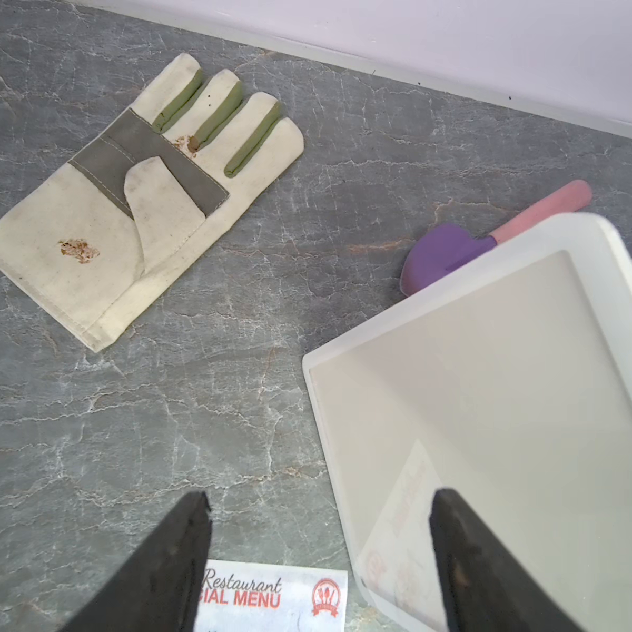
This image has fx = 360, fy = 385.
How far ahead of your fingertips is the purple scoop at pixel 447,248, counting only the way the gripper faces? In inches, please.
10.1 in
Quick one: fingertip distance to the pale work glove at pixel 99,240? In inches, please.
11.0 in
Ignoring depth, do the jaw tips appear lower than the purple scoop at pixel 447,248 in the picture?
Yes
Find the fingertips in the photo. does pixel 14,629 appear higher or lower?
Lower
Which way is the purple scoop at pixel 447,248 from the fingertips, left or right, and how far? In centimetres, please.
Right: 12.5 cm
